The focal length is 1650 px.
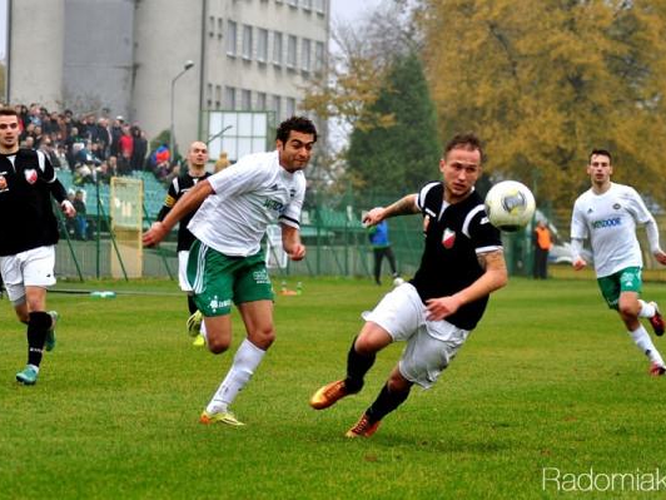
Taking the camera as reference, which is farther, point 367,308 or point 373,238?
point 373,238

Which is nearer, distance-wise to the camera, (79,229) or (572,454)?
(572,454)

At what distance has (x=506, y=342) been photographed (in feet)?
67.7

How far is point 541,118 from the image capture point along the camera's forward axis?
224ft

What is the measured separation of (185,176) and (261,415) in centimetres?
703

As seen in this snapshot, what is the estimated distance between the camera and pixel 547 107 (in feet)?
227

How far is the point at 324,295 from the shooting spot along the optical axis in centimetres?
3437

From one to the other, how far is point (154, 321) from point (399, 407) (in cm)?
1030

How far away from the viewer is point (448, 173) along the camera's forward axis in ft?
33.8

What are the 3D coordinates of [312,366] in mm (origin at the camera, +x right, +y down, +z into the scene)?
(-201, 1133, 16062)

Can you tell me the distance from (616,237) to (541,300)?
18.8 m

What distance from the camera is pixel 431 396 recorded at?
1351cm

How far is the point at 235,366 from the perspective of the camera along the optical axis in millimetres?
11250

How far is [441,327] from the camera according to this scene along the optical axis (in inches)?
408

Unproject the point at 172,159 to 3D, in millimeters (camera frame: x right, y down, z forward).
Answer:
(-4871, -2729, 49965)

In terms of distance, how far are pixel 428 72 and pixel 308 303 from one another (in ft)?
165

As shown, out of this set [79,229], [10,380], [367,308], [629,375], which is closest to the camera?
[10,380]

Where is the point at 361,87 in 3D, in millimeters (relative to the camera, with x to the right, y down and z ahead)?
(1154, -6669, 67626)

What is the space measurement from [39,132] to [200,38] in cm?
4107

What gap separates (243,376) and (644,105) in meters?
63.2

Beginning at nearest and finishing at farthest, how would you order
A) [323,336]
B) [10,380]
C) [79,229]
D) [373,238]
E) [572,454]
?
[572,454] < [10,380] < [323,336] < [79,229] < [373,238]

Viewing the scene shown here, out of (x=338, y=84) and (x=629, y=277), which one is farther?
(x=338, y=84)

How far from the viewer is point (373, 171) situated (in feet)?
231
